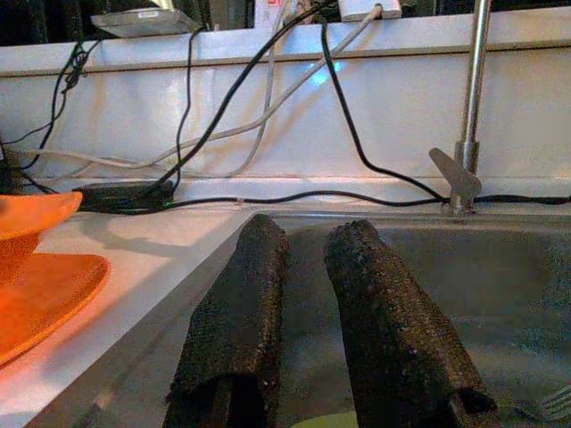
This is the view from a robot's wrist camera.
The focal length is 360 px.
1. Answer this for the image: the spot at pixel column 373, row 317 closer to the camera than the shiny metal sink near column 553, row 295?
yes
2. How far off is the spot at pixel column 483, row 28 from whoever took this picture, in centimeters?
The camera is 38.6 cm from the spot at pixel column 483, row 28.
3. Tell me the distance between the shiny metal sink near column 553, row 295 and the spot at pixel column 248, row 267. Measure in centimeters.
roughly 46.2 cm
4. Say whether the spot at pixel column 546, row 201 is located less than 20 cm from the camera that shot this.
no
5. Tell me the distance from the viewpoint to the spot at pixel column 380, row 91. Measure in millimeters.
Estimated at 469 mm.
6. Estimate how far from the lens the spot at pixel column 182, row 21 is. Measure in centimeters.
Depth: 46.0 cm.
